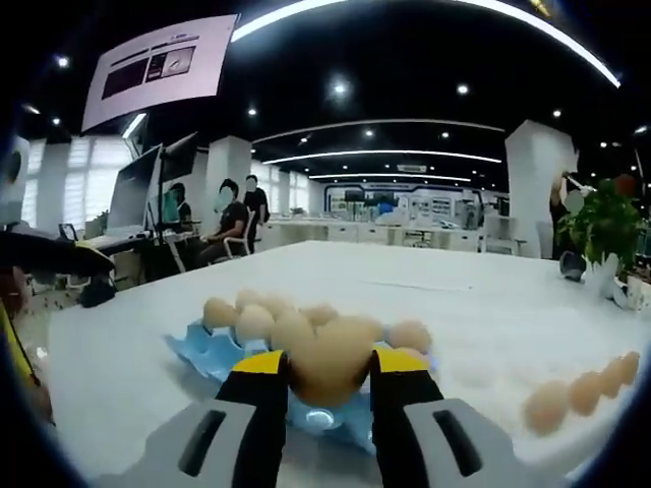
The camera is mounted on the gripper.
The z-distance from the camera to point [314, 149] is 5.2 metres.
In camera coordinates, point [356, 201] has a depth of 5.4 metres.
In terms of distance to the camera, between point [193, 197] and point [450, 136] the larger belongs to point [193, 197].
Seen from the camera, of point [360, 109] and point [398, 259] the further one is point [360, 109].
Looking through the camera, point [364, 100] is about 2.9 metres away.
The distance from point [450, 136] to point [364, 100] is 2.1 metres.
